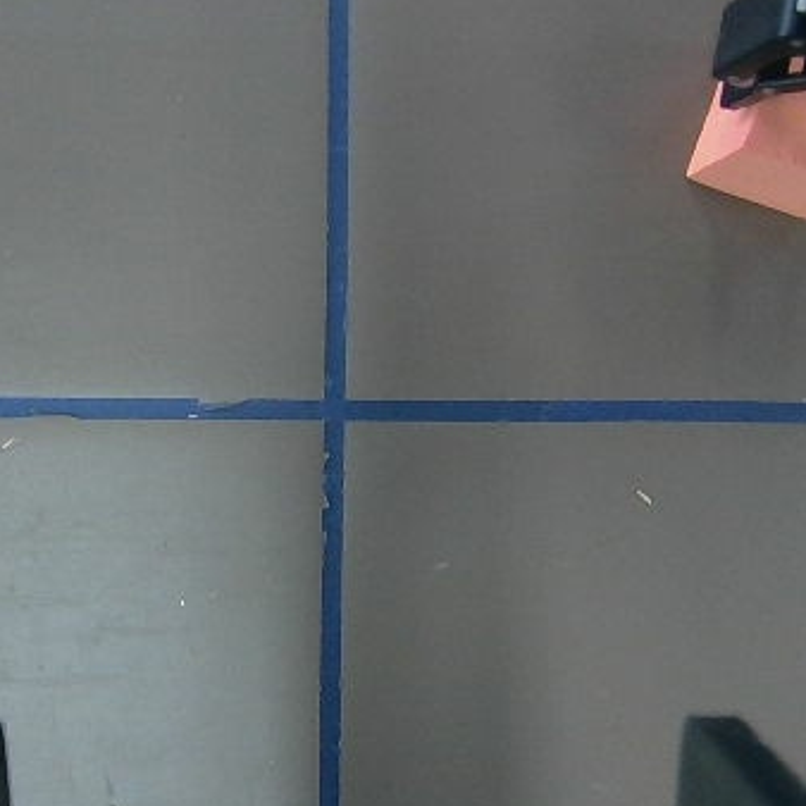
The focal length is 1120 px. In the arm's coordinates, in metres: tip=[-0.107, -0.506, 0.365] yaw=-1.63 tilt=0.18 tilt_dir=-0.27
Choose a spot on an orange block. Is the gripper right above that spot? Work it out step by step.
Orange block: at (802, 153)
Spot straight below the gripper: (277, 527)
Error right in the picture ≈ 0.218 m
Error up in the picture ≈ 0.158 m
Picture right, in the arm's axes = (cos(yaw), sin(yaw)) = (cos(-1.63), sin(-1.63)) = (-0.059, -0.998)
Picture up, in the arm's axes = (-sin(yaw), cos(yaw)) = (0.998, -0.059)
Move = error right × picture right + error up × picture up = 0.218 × (-0.059, -0.998) + 0.158 × (0.998, -0.059) = (0.145, -0.227) m
Target = tip + move = (-0.107, -0.506) + (0.145, -0.227) = (0.038, -0.733) m
Length of the move = √(0.145² + (-0.227)²) = 0.269 m
Lined up (within 0.02 m)? 0.269 ≥ 0.02, so no
